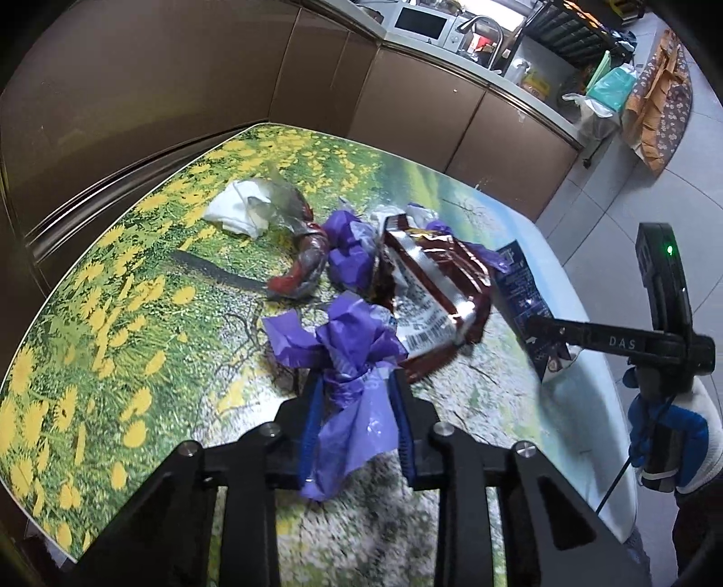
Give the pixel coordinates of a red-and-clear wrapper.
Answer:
(302, 252)

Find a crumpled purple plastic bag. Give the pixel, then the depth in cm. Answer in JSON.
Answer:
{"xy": [343, 356], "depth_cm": 10.5}

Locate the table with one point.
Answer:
(113,289)

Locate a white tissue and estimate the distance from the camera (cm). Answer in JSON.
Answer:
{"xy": [235, 209], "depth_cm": 19.9}

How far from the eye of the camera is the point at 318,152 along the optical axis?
0.36m

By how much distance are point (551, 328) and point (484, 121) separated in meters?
1.01

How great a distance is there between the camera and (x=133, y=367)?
4.39 inches

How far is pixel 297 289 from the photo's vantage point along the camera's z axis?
0.548 ft

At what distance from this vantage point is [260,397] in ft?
0.42

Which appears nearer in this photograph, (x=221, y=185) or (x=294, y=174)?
(x=221, y=185)

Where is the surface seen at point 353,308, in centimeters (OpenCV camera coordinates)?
(-0.2, 0.2, 11.0)

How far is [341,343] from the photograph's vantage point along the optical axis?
0.347 ft

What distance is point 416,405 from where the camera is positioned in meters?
0.09

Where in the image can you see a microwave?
(420, 22)

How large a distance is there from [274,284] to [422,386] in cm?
10.9

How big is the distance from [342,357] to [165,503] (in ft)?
0.27

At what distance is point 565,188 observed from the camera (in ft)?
2.63

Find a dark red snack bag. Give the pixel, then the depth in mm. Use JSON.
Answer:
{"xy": [433, 289], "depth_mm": 178}

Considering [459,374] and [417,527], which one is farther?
[459,374]

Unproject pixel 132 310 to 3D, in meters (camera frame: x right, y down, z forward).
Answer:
(-0.140, 0.004, 0.131)

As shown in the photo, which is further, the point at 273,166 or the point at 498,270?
the point at 273,166

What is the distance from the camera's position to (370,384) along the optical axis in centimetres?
10.3

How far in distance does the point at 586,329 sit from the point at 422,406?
0.495ft
